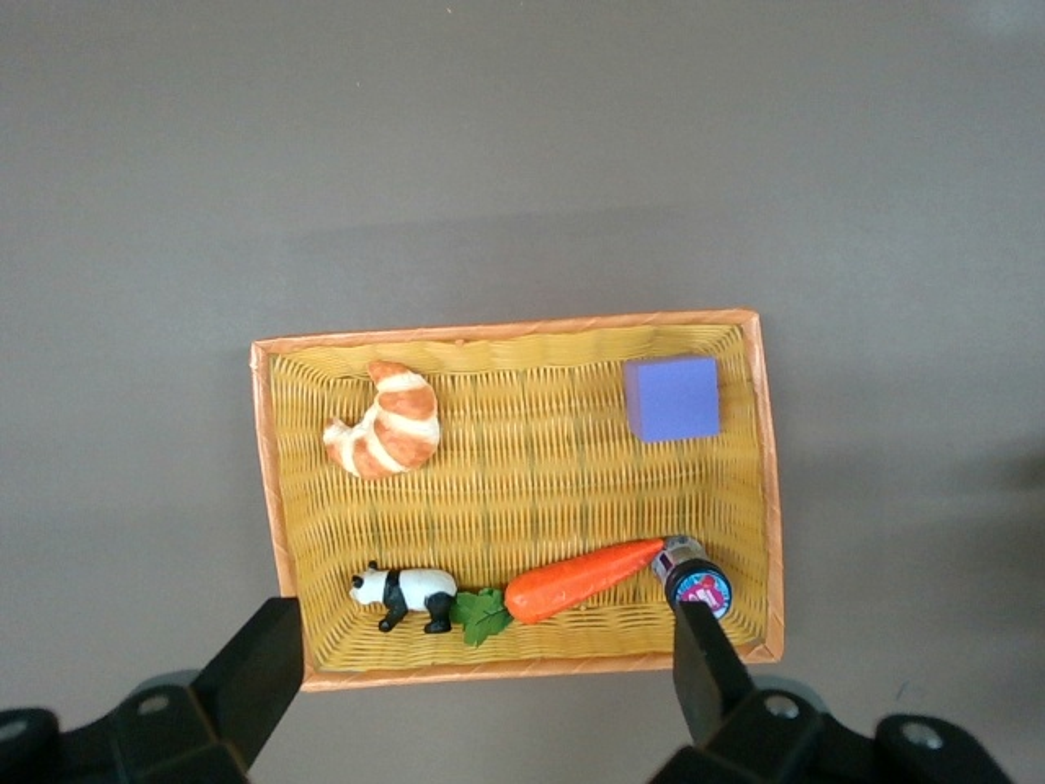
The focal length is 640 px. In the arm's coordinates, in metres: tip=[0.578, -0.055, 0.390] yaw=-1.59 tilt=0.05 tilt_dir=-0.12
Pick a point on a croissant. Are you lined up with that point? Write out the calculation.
Croissant: at (389, 423)
Spot straight below the gripper: (514, 452)
Gap right in the picture ≈ -0.099 m
Gap up in the picture ≈ 0.030 m
Picture right, in the arm's axes = (cos(yaw), sin(yaw)) = (cos(-1.59), sin(-1.59)) = (-0.019, -1.000)
Picture up, in the arm's axes = (-sin(yaw), cos(yaw)) = (1.000, -0.019)
Move = gap right * picture right + gap up * picture up = -0.099 * (-0.019, -1.000) + 0.030 * (1.000, -0.019) = (0.032, 0.098) m
Goal = tip + move = (0.578, -0.055) + (0.032, 0.098) = (0.610, 0.043) m
Length of the move = sqrt(0.032^2 + 0.098^2) = 0.103 m
Lined up (within 0.02 m)? 0.103 >= 0.02, so no
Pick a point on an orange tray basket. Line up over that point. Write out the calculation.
Orange tray basket: at (508, 332)
Spot straight below the gripper: (514, 452)
Gap right in the picture ≈ -0.002 m
Gap up in the picture ≈ 0.100 m
Picture right, in the arm's axes = (cos(yaw), sin(yaw)) = (cos(-1.59), sin(-1.59)) = (-0.019, -1.000)
Picture up, in the arm's axes = (-sin(yaw), cos(yaw)) = (1.000, -0.019)
Move = gap right * picture right + gap up * picture up = -0.002 * (-0.019, -1.000) + 0.100 * (1.000, -0.019) = (0.100, 0.000) m
Goal = tip + move = (0.578, -0.055) + (0.100, 0.000) = (0.678, -0.055) m
Length of the move = sqrt(0.100^2 + 0.000^2) = 0.100 m
Lined up before moving (within 0.02 m)? 0.100 >= 0.02, so no
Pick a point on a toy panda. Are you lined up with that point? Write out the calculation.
Toy panda: at (404, 593)
Spot straight below the gripper: (514, 452)
Gap right in the picture ≈ -0.095 m
Gap up in the picture ≈ -0.114 m
Picture right, in the arm's axes = (cos(yaw), sin(yaw)) = (cos(-1.59), sin(-1.59)) = (-0.019, -1.000)
Picture up, in the arm's axes = (-sin(yaw), cos(yaw)) = (1.000, -0.019)
Move = gap right * picture right + gap up * picture up = -0.095 * (-0.019, -1.000) + (-0.114) * (1.000, -0.019) = (-0.112, 0.097) m
Goal = tip + move = (0.578, -0.055) + (-0.112, 0.097) = (0.466, 0.042) m
Length of the move = sqrt((-0.112)^2 + 0.097^2) = 0.148 m
Lined up (within 0.02 m)? 0.148 >= 0.02, so no
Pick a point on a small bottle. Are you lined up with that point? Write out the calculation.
Small bottle: at (699, 580)
Spot straight below the gripper: (514, 452)
Gap right in the picture ≈ 0.138 m
Gap up in the picture ≈ -0.089 m
Picture right, in the arm's axes = (cos(yaw), sin(yaw)) = (cos(-1.59), sin(-1.59)) = (-0.019, -1.000)
Picture up, in the arm's axes = (-sin(yaw), cos(yaw)) = (1.000, -0.019)
Move = gap right * picture right + gap up * picture up = 0.138 * (-0.019, -1.000) + (-0.089) * (1.000, -0.019) = (-0.092, -0.136) m
Goal = tip + move = (0.578, -0.055) + (-0.092, -0.136) = (0.486, -0.191) m
Length of the move = sqrt((-0.092)^2 + (-0.136)^2) = 0.164 m
Lined up (within 0.02 m)? 0.164 >= 0.02, so no
